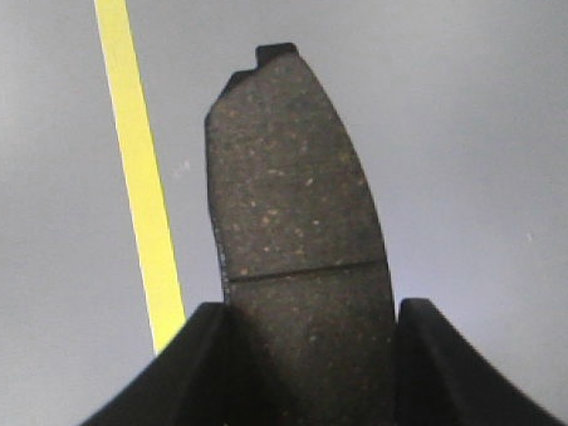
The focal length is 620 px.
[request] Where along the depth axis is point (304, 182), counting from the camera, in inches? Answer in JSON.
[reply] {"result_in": 5.2}
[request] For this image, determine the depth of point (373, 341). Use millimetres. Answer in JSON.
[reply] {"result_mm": 115}
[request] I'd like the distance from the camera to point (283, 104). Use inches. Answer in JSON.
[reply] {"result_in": 5.4}
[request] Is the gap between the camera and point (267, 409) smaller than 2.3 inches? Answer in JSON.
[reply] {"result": false}
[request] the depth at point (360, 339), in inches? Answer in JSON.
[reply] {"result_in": 4.6}
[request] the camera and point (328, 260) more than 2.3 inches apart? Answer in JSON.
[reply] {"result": true}
